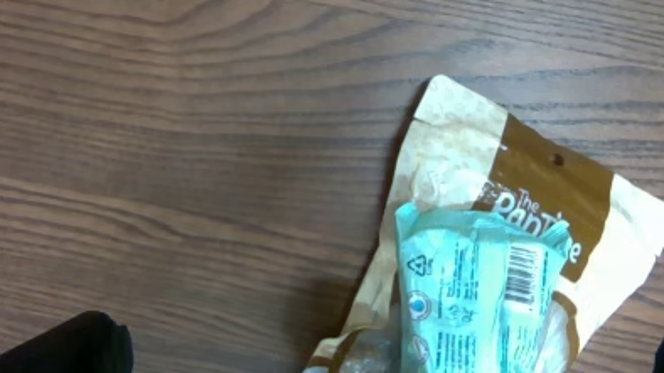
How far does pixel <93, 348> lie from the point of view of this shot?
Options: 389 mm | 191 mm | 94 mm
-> 94 mm
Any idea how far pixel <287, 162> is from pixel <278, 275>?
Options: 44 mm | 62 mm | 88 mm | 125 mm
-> 62 mm
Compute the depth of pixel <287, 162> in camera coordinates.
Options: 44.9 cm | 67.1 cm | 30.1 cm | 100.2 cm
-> 30.1 cm
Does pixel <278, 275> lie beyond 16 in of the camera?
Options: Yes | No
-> No
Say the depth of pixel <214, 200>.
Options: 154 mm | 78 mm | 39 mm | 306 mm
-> 306 mm
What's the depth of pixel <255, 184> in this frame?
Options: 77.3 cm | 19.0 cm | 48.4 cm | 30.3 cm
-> 30.3 cm
